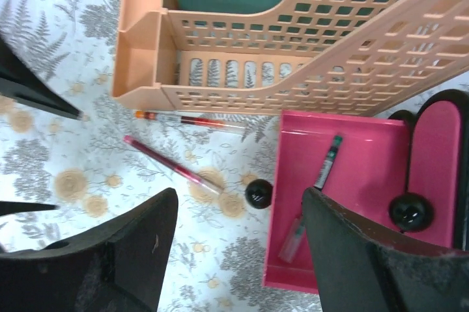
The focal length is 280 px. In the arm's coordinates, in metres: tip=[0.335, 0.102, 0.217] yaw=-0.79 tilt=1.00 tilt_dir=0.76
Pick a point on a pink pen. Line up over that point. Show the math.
Pink pen: pixel (149, 152)
Going straight down, the gripper lands at: (238, 193)
Offset right in the picture ≈ -0.111 m
Offset up in the picture ≈ 0.053 m
Picture right, in the arm's axes = (cos(yaw), sin(yaw)) = (cos(-0.79), sin(-0.79)) = (0.704, -0.710)
Picture up, in the arm's axes = (-sin(yaw), cos(yaw)) = (0.710, 0.704)
Move = offset right * picture right + offset up * picture up = -0.111 * (0.704, -0.710) + 0.053 * (0.710, 0.704) = (-0.041, 0.116) m
New position = tip + move = (0.335, 0.102) + (-0.041, 0.116) = (0.294, 0.218) m
Length of the move = sqrt((-0.041)^2 + 0.116^2) = 0.123 m
Lined up before the move (within 0.02 m)? 0.123 >= 0.02, so no
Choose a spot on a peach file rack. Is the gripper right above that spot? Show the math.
Peach file rack: pixel (369, 51)
Going straight down, the gripper lands at: (238, 193)
Offset right in the picture ≈ 0.089 m
Offset up in the picture ≈ 0.095 m
Picture right, in the arm's axes = (cos(yaw), sin(yaw)) = (cos(-0.79), sin(-0.79)) = (0.704, -0.710)
Picture up, in the arm's axes = (-sin(yaw), cos(yaw)) = (0.710, 0.704)
Move = offset right * picture right + offset up * picture up = 0.089 * (0.704, -0.710) + 0.095 * (0.710, 0.704) = (0.130, 0.004) m
New position = tip + move = (0.335, 0.102) + (0.130, 0.004) = (0.465, 0.106) m
Length of the move = sqrt(0.130^2 + 0.004^2) = 0.130 m
Lined up (within 0.02 m)? 0.130 >= 0.02, so no
